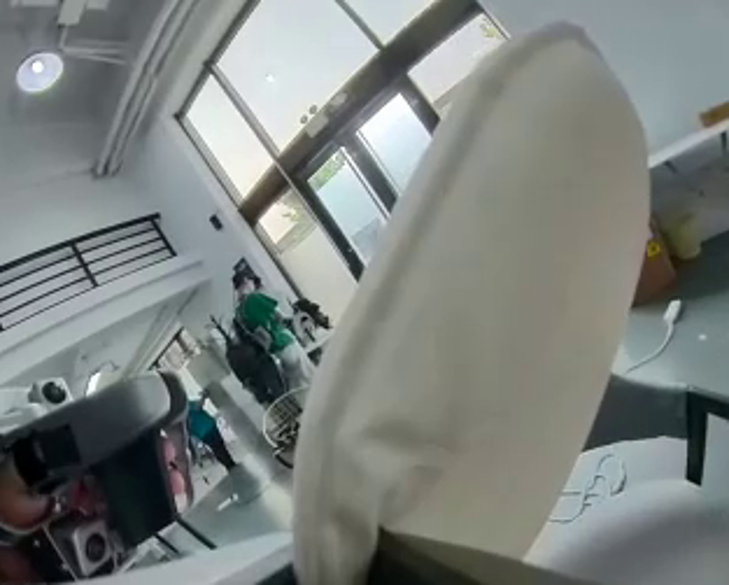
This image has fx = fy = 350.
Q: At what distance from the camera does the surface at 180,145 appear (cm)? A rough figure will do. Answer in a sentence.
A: Measured from the camera, the surface at 180,145 is 408 centimeters away.
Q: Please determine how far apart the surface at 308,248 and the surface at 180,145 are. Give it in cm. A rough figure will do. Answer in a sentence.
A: From the surface at 308,248 to the surface at 180,145 it is 212 centimeters.
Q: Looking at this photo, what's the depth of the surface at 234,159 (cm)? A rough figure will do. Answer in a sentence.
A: Looking through the camera, the surface at 234,159 is about 426 centimeters away.
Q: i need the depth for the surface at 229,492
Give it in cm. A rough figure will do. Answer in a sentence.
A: The surface at 229,492 lies at roughly 319 centimeters from the camera.
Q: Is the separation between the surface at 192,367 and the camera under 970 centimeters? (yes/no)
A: yes
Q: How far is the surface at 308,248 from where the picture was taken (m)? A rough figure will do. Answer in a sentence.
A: Seen from the camera, the surface at 308,248 lies at a depth of 4.23 meters.
